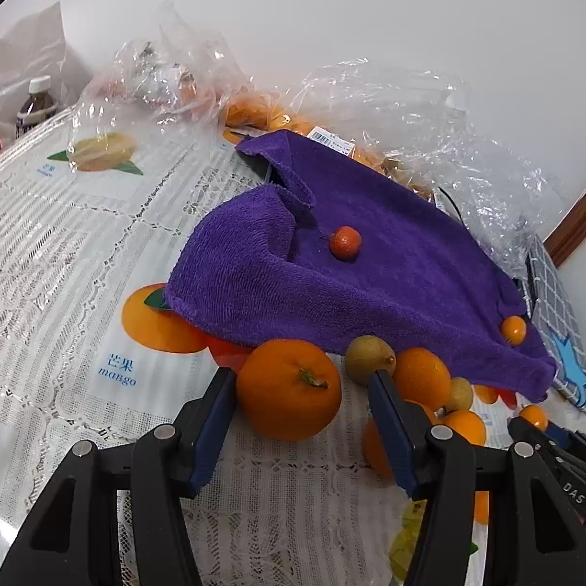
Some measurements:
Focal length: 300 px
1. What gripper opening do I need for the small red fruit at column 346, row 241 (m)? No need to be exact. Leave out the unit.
0.02
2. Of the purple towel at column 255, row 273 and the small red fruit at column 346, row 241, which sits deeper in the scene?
small red fruit
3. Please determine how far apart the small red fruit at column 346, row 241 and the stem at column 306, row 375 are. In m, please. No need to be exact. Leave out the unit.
0.12
